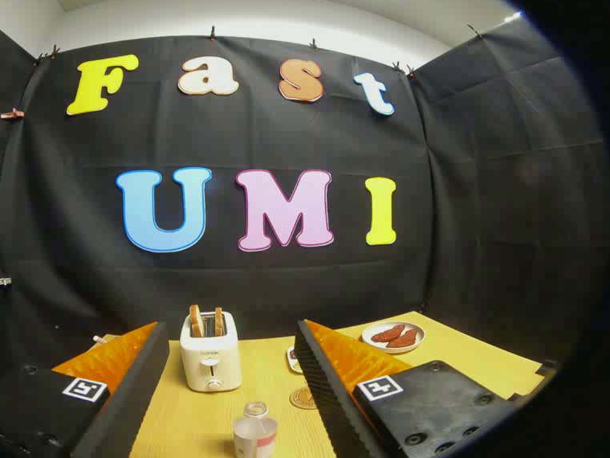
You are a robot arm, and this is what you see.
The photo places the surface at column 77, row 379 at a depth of 2.0 in.
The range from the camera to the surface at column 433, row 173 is 49.2 in.
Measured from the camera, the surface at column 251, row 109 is 33.8 in away.
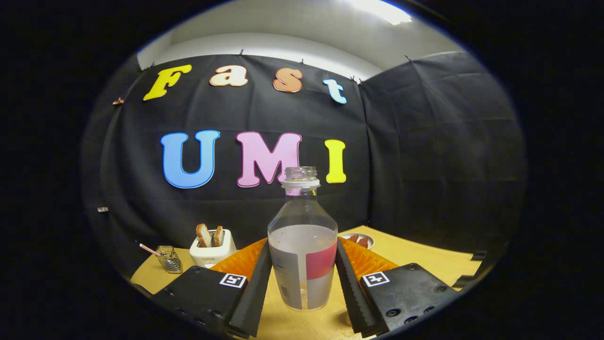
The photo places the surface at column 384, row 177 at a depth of 42.6 in.
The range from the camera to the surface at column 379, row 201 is 42.4 in.
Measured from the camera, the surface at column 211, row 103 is 23.9 in away.
